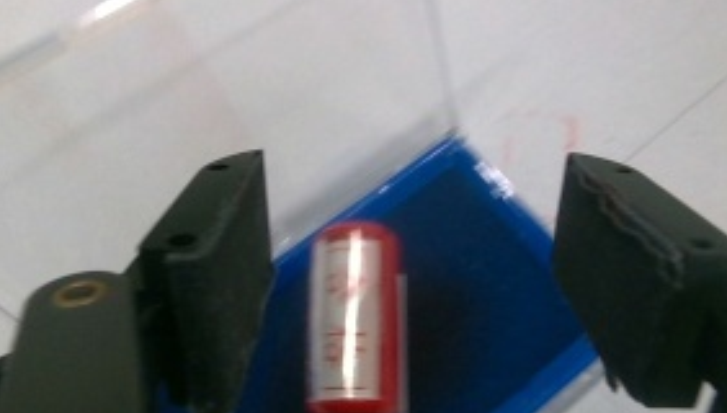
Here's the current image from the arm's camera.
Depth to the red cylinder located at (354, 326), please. 134 millimeters
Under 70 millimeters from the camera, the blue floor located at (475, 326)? No
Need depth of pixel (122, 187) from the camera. 204 millimeters
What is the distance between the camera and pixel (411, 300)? 167 millimeters
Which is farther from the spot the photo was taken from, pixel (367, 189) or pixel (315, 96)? Pixel (315, 96)
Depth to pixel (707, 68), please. 215 millimeters
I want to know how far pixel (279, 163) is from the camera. 205 millimeters
